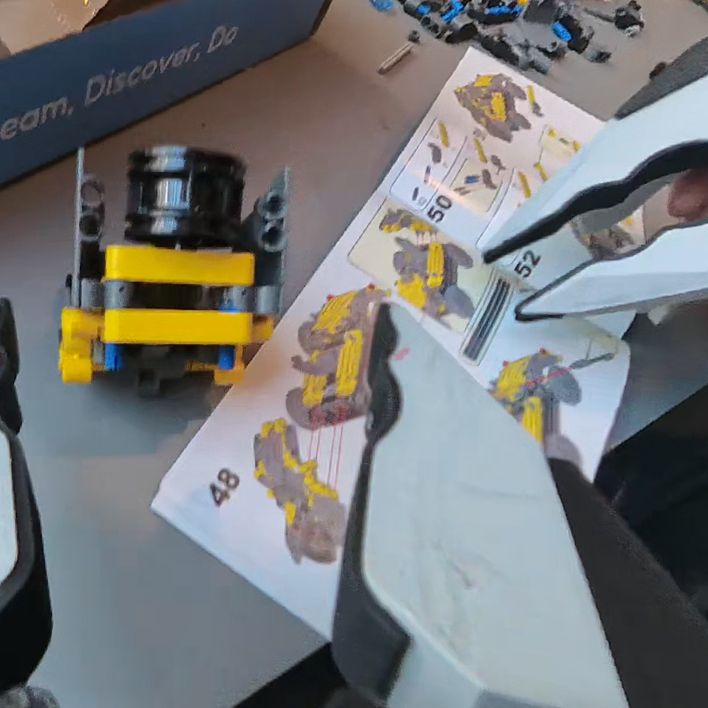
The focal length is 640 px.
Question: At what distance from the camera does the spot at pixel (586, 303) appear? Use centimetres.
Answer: 25.2 cm

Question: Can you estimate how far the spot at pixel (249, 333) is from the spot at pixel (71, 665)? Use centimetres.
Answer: 10.0 cm

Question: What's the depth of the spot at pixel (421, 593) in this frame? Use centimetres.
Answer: 7.4 cm

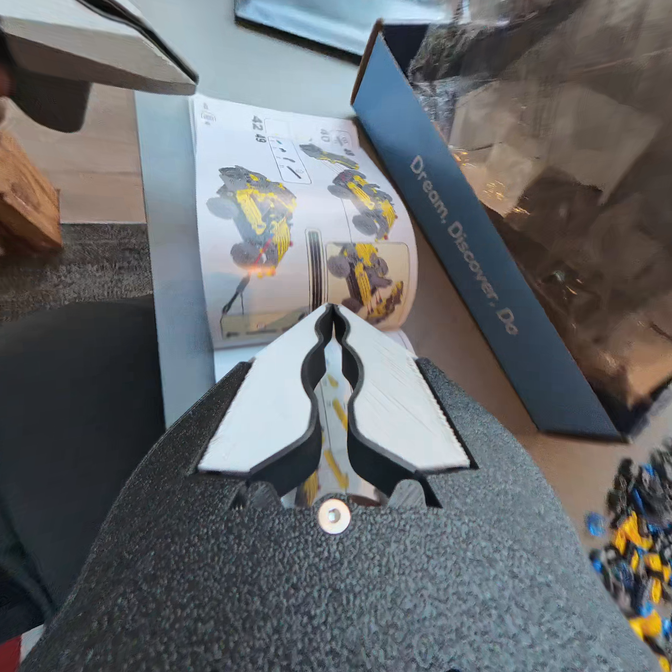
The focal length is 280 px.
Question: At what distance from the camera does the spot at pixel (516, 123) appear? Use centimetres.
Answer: 19.8 cm

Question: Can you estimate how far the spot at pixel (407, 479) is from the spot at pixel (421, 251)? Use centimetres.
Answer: 20.7 cm

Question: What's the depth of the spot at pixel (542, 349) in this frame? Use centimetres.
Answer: 19.4 cm

